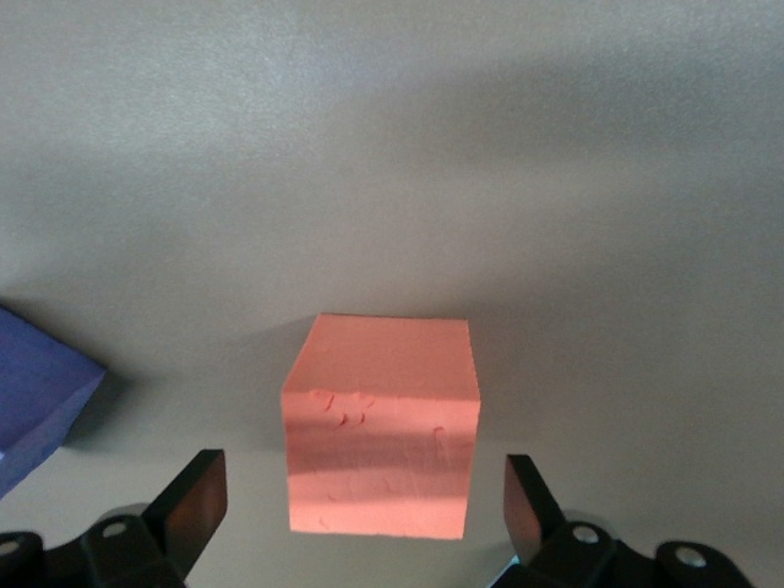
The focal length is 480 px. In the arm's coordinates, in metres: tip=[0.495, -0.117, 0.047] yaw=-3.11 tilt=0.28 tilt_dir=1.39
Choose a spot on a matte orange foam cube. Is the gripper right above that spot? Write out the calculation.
Matte orange foam cube: at (382, 391)
Spot straight below the gripper: (366, 478)
Offset right in the picture ≈ 0.007 m
Offset up in the picture ≈ 0.037 m
Picture right, in the arm's axes = (cos(yaw), sin(yaw)) = (cos(-3.11), sin(-3.11)) = (-1.000, -0.032)
Picture up, in the arm's axes = (-sin(yaw), cos(yaw)) = (0.032, -1.000)
Move = offset right * picture right + offset up * picture up = 0.007 * (-1.000, -0.032) + 0.037 * (0.032, -1.000) = (-0.006, -0.037) m
Goal = tip + move = (0.495, -0.117) + (-0.006, -0.037) = (0.489, -0.154) m
Length of the move = sqrt((-0.006)^2 + (-0.037)^2) = 0.037 m
Lined up (within 0.02 m)? 0.037 >= 0.02, so no
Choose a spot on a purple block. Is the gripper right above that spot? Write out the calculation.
Purple block: at (50, 380)
Spot straight below the gripper: (366, 478)
Offset right in the picture ≈ -0.138 m
Offset up in the picture ≈ 0.017 m
Picture right, in the arm's axes = (cos(yaw), sin(yaw)) = (cos(-3.11), sin(-3.11)) = (-1.000, -0.032)
Picture up, in the arm's axes = (-sin(yaw), cos(yaw)) = (0.032, -1.000)
Move = offset right * picture right + offset up * picture up = -0.138 * (-1.000, -0.032) + 0.017 * (0.032, -1.000) = (0.139, -0.013) m
Goal = tip + move = (0.495, -0.117) + (0.139, -0.013) = (0.634, -0.130) m
Length of the move = sqrt(0.139^2 + (-0.013)^2) = 0.140 m
Lined up (within 0.02 m)? 0.140 >= 0.02, so no
